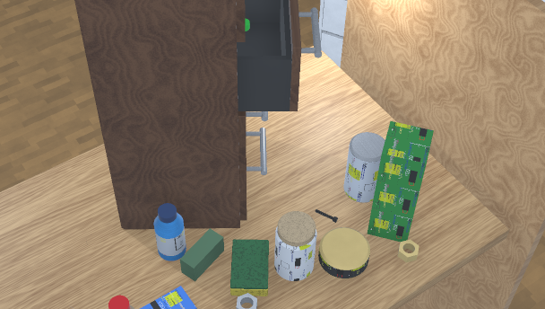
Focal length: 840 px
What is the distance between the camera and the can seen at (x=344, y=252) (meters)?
1.38 metres
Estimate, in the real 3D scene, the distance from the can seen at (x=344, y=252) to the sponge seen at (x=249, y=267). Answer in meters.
0.16 metres
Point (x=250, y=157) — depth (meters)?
1.55 metres
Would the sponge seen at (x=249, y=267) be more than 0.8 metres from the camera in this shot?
yes
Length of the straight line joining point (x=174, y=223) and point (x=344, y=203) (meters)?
0.32 metres
